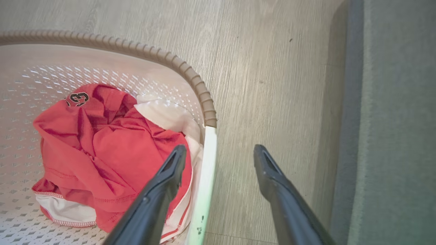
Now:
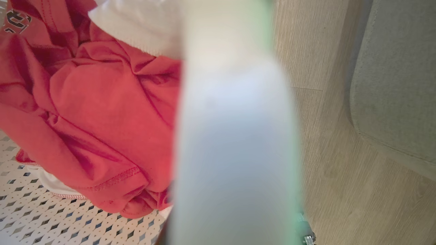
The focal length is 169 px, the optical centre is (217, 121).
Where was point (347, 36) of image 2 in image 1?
[313, 159]
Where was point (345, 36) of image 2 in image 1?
[310, 160]
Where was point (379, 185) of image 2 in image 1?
out of view
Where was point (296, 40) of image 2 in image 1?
[253, 166]
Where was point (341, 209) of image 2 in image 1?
out of view
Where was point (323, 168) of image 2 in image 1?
out of view
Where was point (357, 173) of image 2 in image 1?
out of view
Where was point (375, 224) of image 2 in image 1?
out of view
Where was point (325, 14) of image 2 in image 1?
[282, 135]
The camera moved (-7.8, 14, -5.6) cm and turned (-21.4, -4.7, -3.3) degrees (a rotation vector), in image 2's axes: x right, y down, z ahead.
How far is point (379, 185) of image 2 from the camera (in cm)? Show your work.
In image 1: out of view, so can't triangulate
Depth by eye: about 37.9 cm
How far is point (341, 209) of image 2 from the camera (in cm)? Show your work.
In image 1: out of view, so can't triangulate
Depth by eye: about 40.0 cm
